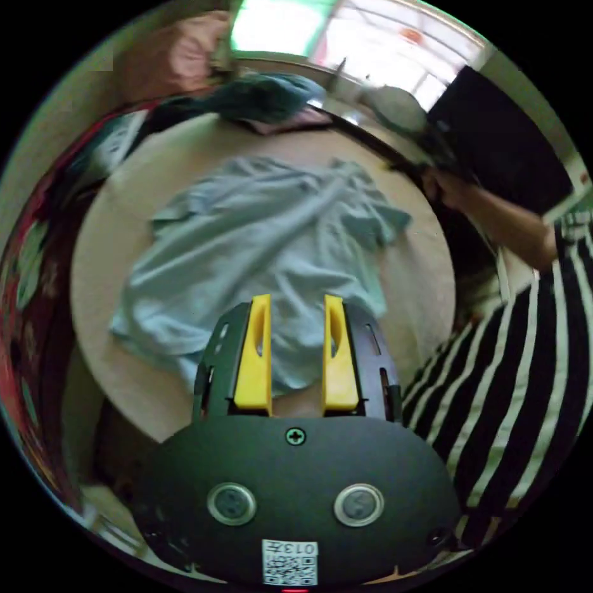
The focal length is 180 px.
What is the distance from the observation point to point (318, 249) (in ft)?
0.906

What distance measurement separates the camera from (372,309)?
0.262 m

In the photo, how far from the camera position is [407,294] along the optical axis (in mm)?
301

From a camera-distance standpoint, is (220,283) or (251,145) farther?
(251,145)

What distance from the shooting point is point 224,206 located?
25.2 centimetres

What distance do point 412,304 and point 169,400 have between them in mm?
418

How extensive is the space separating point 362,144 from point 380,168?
0.136 m

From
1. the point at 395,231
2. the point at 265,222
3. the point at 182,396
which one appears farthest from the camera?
the point at 395,231

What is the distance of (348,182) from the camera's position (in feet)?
1.152

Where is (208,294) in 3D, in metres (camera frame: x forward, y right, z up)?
(0.217, -0.115, 0.002)

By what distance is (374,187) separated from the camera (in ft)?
1.241

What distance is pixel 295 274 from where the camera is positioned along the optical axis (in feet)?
0.832

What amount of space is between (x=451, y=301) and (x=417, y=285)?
13.6 centimetres

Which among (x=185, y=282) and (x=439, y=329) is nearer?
(x=185, y=282)

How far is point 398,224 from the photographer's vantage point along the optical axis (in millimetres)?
343

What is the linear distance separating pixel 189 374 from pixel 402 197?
0.608 meters

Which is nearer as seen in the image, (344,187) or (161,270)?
(161,270)

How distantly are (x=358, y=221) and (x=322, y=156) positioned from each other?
0.725 feet

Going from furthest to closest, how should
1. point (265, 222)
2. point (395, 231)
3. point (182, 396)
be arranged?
1. point (395, 231)
2. point (265, 222)
3. point (182, 396)

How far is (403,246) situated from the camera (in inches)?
13.21

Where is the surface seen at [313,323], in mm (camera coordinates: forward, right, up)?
(239, 23, -36)

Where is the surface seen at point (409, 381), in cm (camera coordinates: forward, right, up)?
(25.2, 19.5, -14.6)

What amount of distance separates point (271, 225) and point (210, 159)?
9.36 inches
